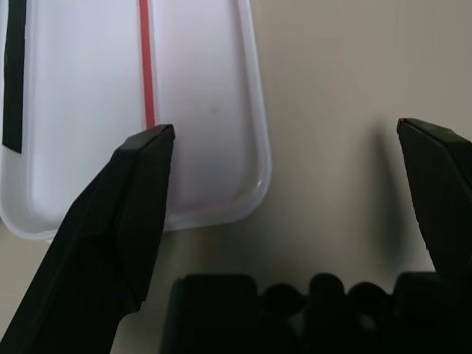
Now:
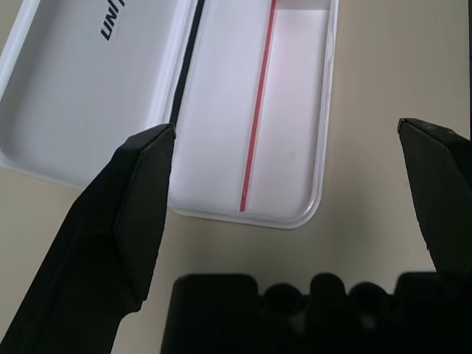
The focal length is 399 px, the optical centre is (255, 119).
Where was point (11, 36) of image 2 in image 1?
out of view
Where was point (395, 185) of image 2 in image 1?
out of view
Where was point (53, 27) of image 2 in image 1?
out of view
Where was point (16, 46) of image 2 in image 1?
out of view
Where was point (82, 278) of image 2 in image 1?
on the gripper
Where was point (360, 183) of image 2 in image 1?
hidden
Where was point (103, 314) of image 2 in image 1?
on the gripper
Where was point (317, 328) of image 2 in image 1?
on the gripper
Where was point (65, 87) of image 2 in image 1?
out of view
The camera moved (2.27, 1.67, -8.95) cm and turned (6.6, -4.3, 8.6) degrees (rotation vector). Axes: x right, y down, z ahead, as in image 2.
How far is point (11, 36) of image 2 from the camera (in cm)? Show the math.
In image 1: out of view, so can't triangulate
Depth by eye ≈ 15.1 cm
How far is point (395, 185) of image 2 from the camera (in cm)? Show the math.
In image 1: out of view, so can't triangulate
Depth by eye ≈ 19.7 cm
